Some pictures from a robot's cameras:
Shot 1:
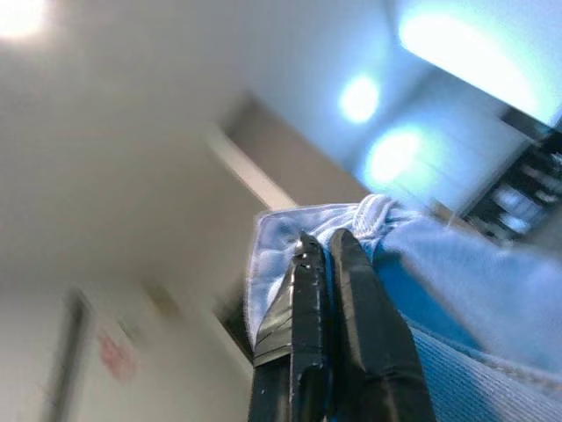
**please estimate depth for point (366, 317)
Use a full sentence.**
Looking through the camera, point (366, 317) is about 2.6 in away.

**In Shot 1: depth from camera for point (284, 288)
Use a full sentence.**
Seen from the camera, point (284, 288) lies at a depth of 3.1 in.

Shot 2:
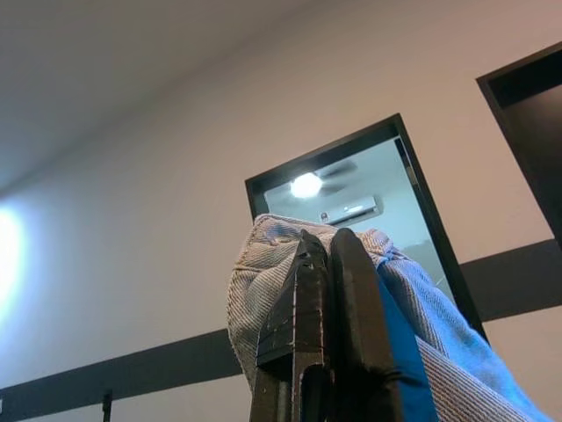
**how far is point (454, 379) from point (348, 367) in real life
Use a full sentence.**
The straight-line distance between point (348, 367) and point (454, 379) is 1.2 in.

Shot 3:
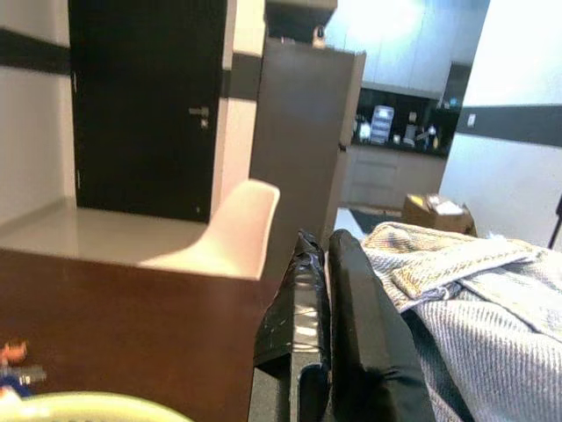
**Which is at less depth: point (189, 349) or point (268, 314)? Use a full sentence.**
Between point (268, 314) and point (189, 349), the nearer to the camera turns out to be point (268, 314).

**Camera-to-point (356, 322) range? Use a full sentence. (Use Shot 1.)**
Seen from the camera, point (356, 322) lies at a depth of 2.6 in.

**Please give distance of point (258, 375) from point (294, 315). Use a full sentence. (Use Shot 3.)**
The distance from point (258, 375) to point (294, 315) is 0.5 in.

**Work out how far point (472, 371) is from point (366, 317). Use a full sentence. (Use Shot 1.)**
Point (472, 371) and point (366, 317) sit about 1.3 in from each other.

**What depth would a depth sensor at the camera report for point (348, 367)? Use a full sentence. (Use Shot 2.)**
The range from the camera to point (348, 367) is 2.5 in.

